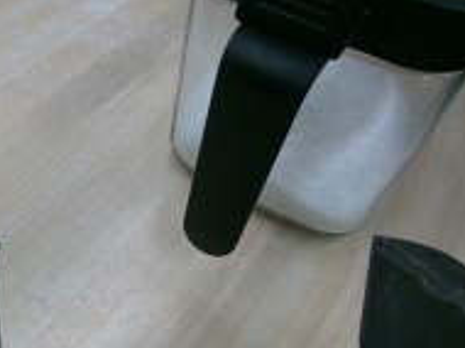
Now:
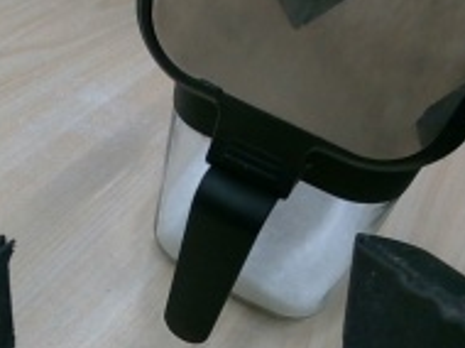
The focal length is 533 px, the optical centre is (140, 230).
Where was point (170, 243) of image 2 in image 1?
[188, 151]
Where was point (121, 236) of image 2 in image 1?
[134, 150]
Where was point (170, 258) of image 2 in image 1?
[188, 169]
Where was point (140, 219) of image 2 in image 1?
[155, 132]
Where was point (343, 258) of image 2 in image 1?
[398, 155]
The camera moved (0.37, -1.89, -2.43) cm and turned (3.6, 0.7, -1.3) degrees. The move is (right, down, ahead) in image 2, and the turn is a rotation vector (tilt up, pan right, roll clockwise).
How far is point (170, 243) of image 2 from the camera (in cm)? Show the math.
In image 1: (188, 151)
Lens distortion: small
With the camera's turn undone = (188, 151) rotated by (-3.6, -0.7, 1.3) degrees = (183, 186)
Shift in y = 186 - 243 = -57 px
Pixels from centre = 186 - 230 = -44 px
Depth = (focal length · move down - pixels from centre · move ahead) / shift = (533 · (-1.89) - (-44) · (-2.43)) / (-57) = (-1007.37 - 106.92) / (-57) = -1114.29 / (-57) = 19.5 cm
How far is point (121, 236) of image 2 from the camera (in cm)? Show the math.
In image 1: (134, 150)
Lens distortion: small
With the camera's turn undone = (134, 150) rotated by (-3.6, -0.7, 1.3) degrees = (129, 184)
Shift in y = 184 - 236 = -52 px
Pixels from centre = 184 - 230 = -46 px
Depth = (focal length · move down - pixels from centre · move ahead) / shift = (533 · (-1.89) - (-46) · (-2.43)) / (-52) = (-1007.37 - 111.78) / (-52) = -1119.15 / (-52) = 21.5 cm
